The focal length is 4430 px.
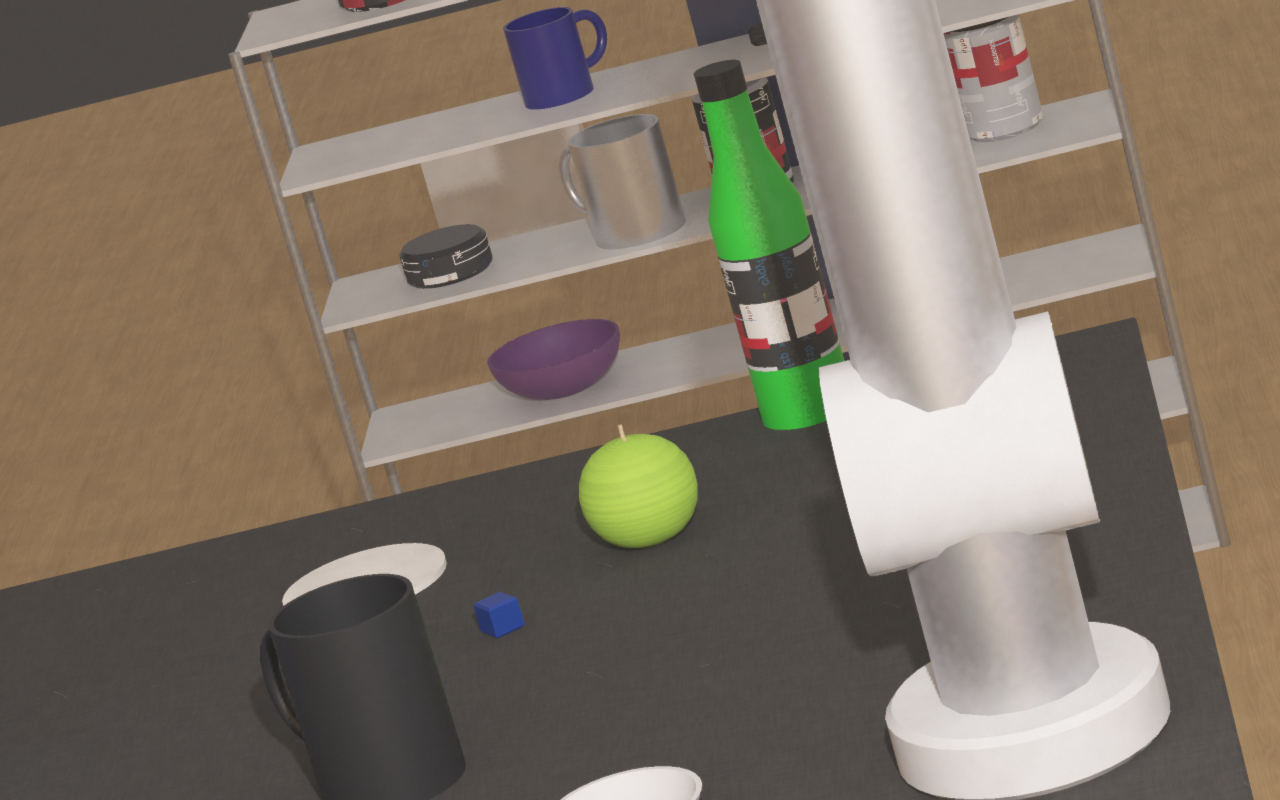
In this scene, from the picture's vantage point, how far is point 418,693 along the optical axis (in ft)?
7.733

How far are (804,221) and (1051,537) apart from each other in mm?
620

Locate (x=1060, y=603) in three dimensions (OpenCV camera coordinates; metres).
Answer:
(0.207, 0.100, 2.177)

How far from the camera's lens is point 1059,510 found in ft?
7.035

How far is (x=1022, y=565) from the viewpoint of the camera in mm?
2160

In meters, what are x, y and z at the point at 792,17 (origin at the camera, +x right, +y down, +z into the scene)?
(0.072, -0.180, 2.081)

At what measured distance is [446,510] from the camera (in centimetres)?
280.7

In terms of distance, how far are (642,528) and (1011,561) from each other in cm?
49.2

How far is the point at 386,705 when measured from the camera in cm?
234.7

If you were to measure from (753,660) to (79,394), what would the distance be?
132.39 inches

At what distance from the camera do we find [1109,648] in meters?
2.226

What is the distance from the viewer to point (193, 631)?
2.718 meters

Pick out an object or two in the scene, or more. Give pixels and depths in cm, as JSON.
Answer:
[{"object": "block", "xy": [499, 614], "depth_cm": 256.5}]

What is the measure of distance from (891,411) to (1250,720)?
1736 mm

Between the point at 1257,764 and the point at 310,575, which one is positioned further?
the point at 1257,764

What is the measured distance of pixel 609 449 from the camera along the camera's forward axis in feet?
8.630

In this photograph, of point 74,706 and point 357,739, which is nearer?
point 357,739

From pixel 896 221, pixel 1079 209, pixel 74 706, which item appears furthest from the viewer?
pixel 1079 209
